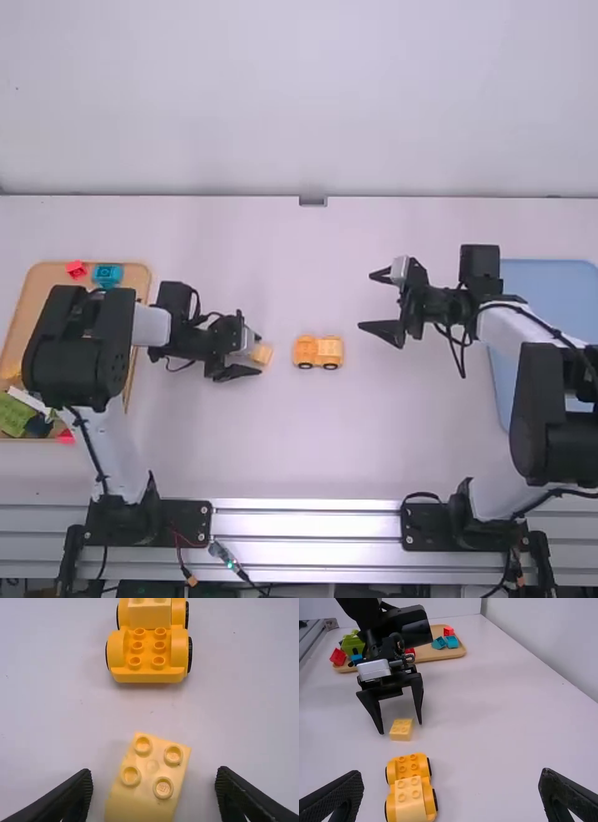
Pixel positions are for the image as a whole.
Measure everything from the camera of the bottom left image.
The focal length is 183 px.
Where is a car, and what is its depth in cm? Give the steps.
Position in the image: (149, 674)
Edge pixels: (107, 640), (189, 640)
Apparent span = 189 - 107 = 82 px
Real span ~ 5.6 cm
Depth = focal length * real span / apparent span = 183 * 5.6 / 82 = 12.5 cm
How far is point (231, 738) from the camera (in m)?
0.117
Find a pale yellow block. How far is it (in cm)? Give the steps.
Position in the image: (153, 773)
Edge pixels: (118, 775), (180, 792)
Apparent span = sqrt((180 - 118)**2 + (792 - 775)**2) = 64 px
Real span ~ 3.0 cm
Depth = focal length * real span / apparent span = 183 * 3.0 / 64 = 8.6 cm
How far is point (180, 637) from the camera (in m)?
0.121
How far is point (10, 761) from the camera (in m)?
0.118
